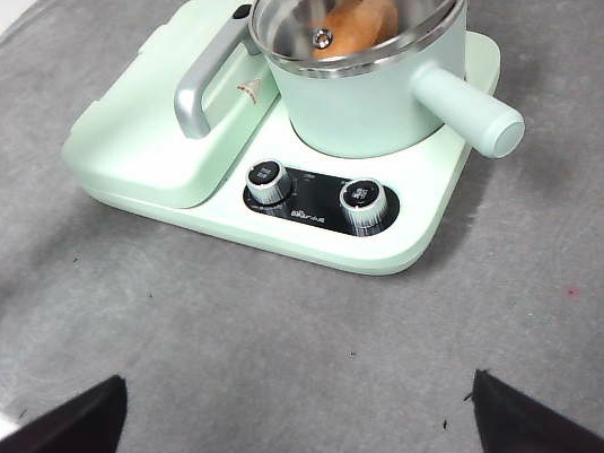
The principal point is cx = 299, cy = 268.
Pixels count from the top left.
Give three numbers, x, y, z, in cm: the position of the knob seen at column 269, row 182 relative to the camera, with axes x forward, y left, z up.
(40.7, 2.4, 6.9)

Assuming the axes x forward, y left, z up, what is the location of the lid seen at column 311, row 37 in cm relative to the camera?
(40.8, -0.9, 18.4)

